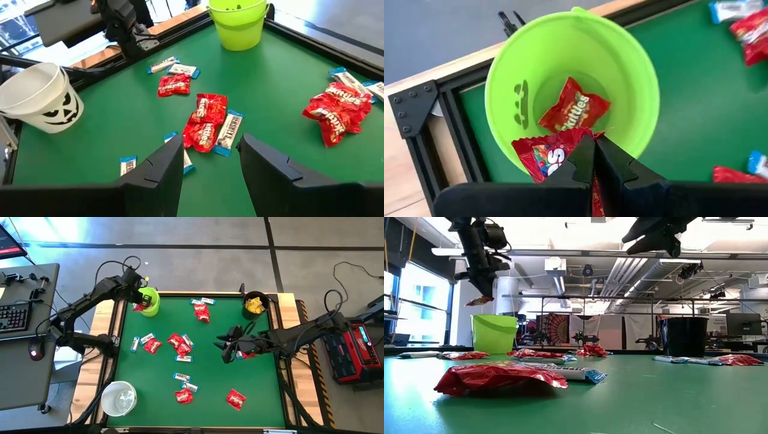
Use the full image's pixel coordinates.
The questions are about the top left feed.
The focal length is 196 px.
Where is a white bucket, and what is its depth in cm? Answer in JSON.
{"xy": [36, 95], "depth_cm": 38.7}
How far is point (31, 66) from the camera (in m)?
0.467
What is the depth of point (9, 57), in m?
0.444
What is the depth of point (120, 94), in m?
0.510
